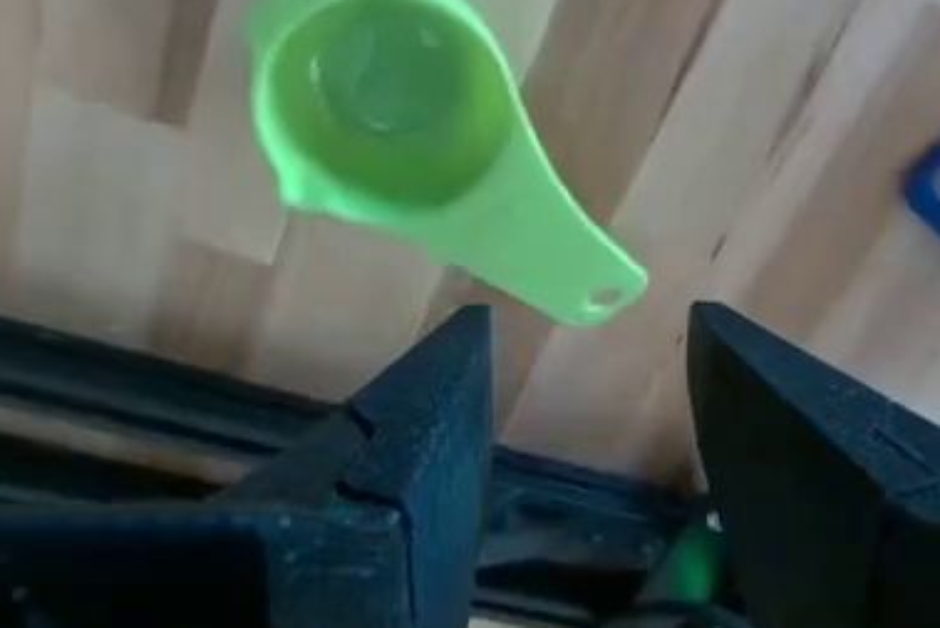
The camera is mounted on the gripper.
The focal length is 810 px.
- In the camera image, does the green cup fail to be on the gripper's left?
- No
- If someone slid the green cup farther out on the gripper's same side, would it move left or right as seen by the camera?
- Left
